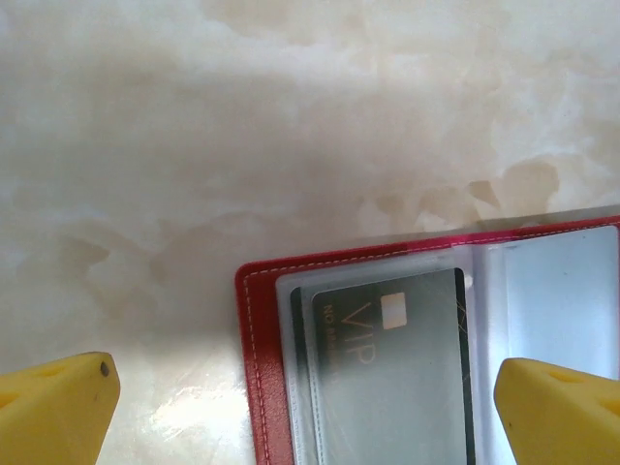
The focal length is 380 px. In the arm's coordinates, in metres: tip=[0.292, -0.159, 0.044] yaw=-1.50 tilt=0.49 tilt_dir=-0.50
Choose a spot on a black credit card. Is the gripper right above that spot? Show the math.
Black credit card: pixel (390, 385)
Spot straight below the gripper: (284, 344)
Gap right in the picture: about 0.036 m
Gap up in the picture: about -0.017 m
Picture right, in the arm's axes = (cos(yaw), sin(yaw)) = (cos(-1.50), sin(-1.50)) = (0.071, -0.997)
Picture up, in the arm's axes = (-sin(yaw), cos(yaw)) = (0.997, 0.071)
Move = gap right * picture right + gap up * picture up = 0.036 * (0.071, -0.997) + (-0.017) * (0.997, 0.071) = (-0.014, -0.037) m
New position = tip + move = (0.292, -0.159) + (-0.014, -0.037) = (0.278, -0.196) m
Length of the move = sqrt((-0.014)^2 + (-0.037)^2) = 0.040 m
Lined up (within 0.02 m)? 0.040 >= 0.02, so no
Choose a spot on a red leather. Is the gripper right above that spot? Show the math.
Red leather: pixel (257, 300)
Spot straight below the gripper: (284, 344)
Gap right in the picture: about -0.008 m
Gap up in the picture: about 0.014 m
Picture right, in the arm's axes = (cos(yaw), sin(yaw)) = (cos(-1.50), sin(-1.50)) = (0.071, -0.997)
Picture up, in the arm's axes = (-sin(yaw), cos(yaw)) = (0.997, 0.071)
Move = gap right * picture right + gap up * picture up = -0.008 * (0.071, -0.997) + 0.014 * (0.997, 0.071) = (0.013, 0.009) m
New position = tip + move = (0.292, -0.159) + (0.013, 0.009) = (0.305, -0.150) m
Length of the move = sqrt(0.013^2 + 0.009^2) = 0.016 m
Lined up (within 0.02 m)? 0.016 < 0.02, so yes
